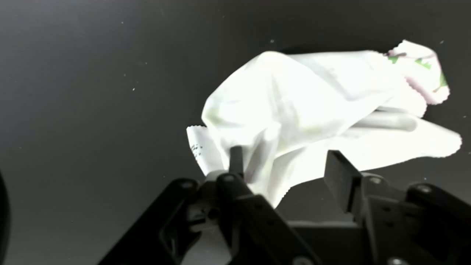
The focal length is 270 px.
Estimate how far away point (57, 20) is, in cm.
20.8
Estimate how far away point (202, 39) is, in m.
0.194
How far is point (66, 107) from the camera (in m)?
0.254
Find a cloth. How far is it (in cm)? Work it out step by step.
Location: (294, 95)
Edges: (192, 152), (438, 80)
Size in the image = √((438 - 192)² + (152 - 80)²) = 256 px
Physical size ≈ 18.2 cm
Distance = focal length · physical size / size in the image = 270 · 18.2 / 256 = 19.2 cm
